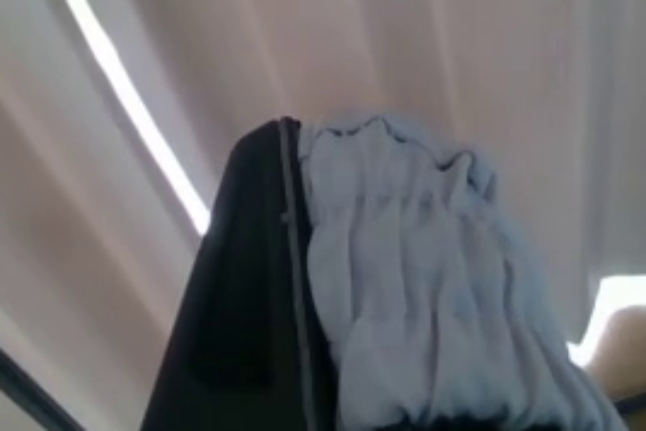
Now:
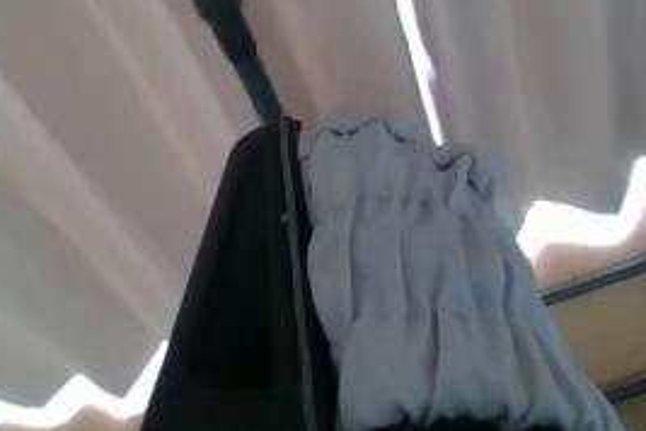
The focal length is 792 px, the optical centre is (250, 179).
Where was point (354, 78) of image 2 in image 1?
[167, 276]
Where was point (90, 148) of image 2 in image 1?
out of view
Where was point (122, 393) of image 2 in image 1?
out of view
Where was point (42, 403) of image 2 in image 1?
out of view
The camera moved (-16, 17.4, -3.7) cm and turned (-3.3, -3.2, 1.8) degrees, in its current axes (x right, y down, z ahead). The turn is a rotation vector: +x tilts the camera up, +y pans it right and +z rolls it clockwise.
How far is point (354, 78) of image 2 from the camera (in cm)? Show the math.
Match in image 1: (167, 276)
Lens distortion: small
Without the rotation = (167, 276) rotated by (3.3, 3.2, -1.8) degrees = (214, 232)
Disparity in y = 232 - 78 = 154 px
Pixels from centre = 232 - 179 = 53 px
Depth = (focal length * move down - pixels from centre * move ahead) / disparity = (792 * 17.4 - 53 * (-3.7)) / 154 = (13780.8 - (-196.1)) / 154 = 13976.9 / 154 = 90.8 cm
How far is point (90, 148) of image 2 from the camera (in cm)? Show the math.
Match in image 1: out of view, so can't triangulate
Estimated depth ≈ 89.5 cm
